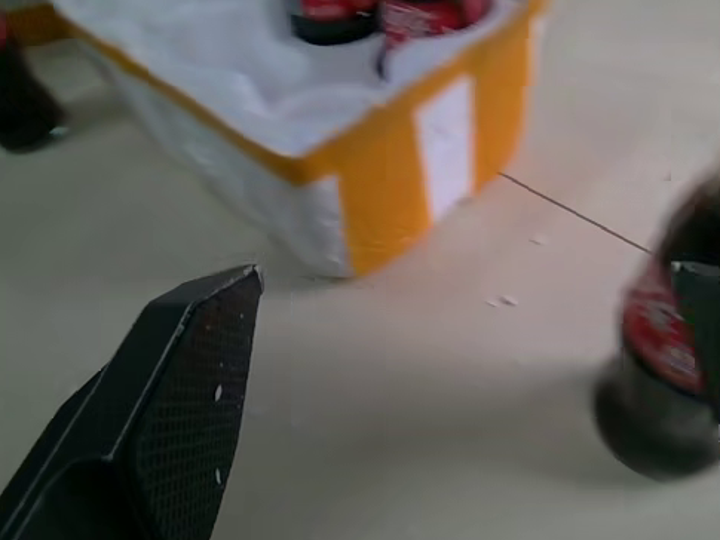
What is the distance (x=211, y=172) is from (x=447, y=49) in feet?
0.49

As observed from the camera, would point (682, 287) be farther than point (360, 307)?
No

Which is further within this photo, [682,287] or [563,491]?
[563,491]

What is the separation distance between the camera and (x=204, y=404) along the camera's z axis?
75mm

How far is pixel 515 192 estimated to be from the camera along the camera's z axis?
33.1 centimetres

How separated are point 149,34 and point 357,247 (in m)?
0.17

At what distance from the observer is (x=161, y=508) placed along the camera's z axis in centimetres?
6.3

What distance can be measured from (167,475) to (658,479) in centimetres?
21.8

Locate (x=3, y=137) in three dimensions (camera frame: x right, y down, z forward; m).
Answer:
(-0.250, -0.093, 0.414)

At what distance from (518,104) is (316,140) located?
0.470 feet

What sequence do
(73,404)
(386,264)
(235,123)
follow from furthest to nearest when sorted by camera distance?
(386,264)
(235,123)
(73,404)

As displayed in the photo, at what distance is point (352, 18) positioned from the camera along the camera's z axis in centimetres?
33.6

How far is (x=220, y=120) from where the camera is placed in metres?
0.26

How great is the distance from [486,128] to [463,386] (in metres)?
0.14

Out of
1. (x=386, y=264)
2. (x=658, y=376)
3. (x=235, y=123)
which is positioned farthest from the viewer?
(x=386, y=264)

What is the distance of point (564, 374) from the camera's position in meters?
0.26

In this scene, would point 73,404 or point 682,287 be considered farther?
point 682,287

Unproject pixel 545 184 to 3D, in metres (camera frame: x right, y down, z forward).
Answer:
(0.106, -0.049, 0.330)

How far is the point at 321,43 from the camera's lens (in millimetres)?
343

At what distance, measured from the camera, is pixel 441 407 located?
0.842 feet

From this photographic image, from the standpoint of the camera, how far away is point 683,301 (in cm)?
10.0

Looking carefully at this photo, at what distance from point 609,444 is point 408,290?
117 mm

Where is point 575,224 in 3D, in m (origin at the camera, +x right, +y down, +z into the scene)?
(0.115, -0.024, 0.308)
